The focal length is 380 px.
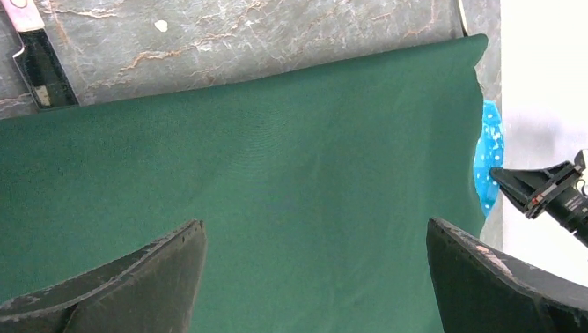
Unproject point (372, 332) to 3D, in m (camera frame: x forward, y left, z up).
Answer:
(0.417, -0.089, -0.187)

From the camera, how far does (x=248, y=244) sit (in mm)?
283

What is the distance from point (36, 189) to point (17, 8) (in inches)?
3.22

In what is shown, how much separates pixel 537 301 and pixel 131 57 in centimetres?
22.3

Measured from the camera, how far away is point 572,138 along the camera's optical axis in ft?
2.175

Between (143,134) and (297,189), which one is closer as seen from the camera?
(143,134)

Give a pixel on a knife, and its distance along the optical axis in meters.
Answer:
(28,40), 0.184 meters

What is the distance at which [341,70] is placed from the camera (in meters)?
0.313

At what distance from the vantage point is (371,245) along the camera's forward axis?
1.310 ft

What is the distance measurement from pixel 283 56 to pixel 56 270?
0.675 feet

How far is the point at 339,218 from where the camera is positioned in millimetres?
357

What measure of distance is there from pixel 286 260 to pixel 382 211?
0.146m

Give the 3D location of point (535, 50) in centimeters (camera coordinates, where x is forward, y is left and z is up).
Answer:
(65.8, -43.4, 20.8)

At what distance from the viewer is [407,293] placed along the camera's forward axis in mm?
467

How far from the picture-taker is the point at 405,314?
1.538ft

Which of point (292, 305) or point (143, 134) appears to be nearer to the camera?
point (143, 134)

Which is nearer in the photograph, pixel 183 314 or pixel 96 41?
pixel 183 314

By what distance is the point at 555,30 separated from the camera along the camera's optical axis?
629 mm
